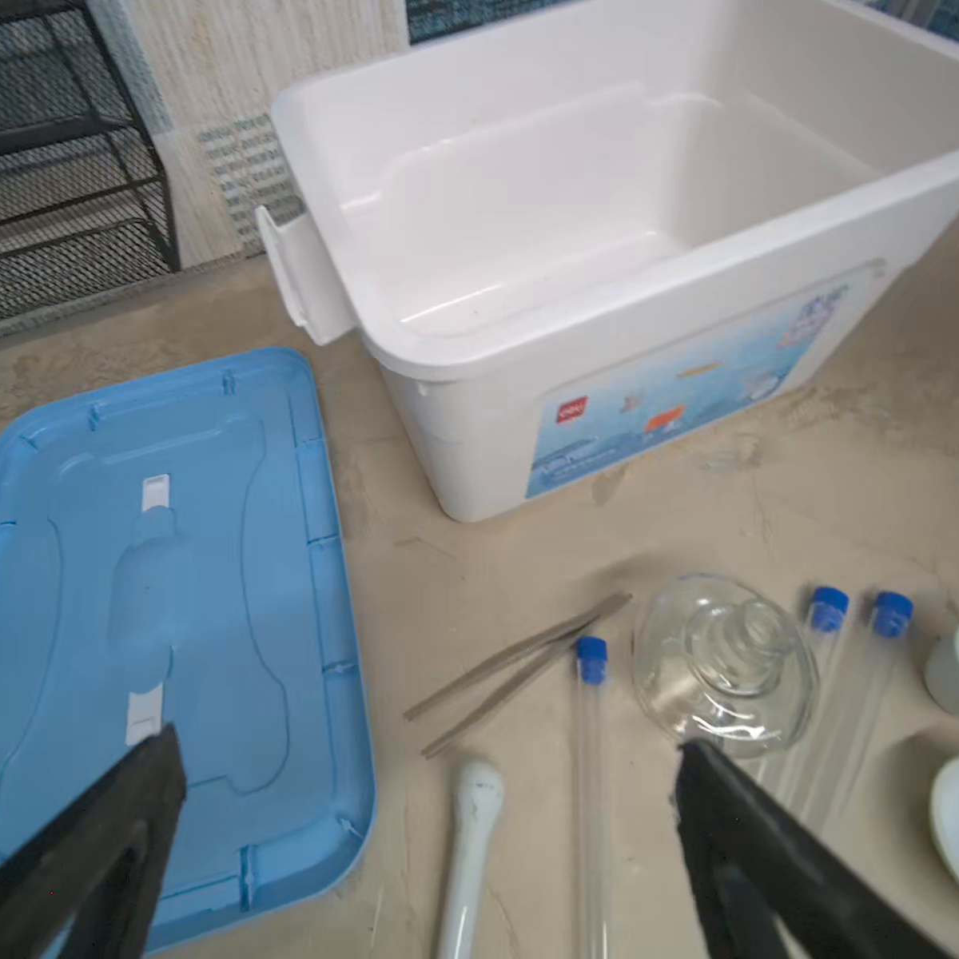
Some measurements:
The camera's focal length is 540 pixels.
If the gripper moved sideways into the blue lid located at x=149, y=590, which side of the gripper, right or left, would trail behind the contact, as the camera sees it?
right
Want the blue lid farther from the image centre? Push it from which side, right or left?
right
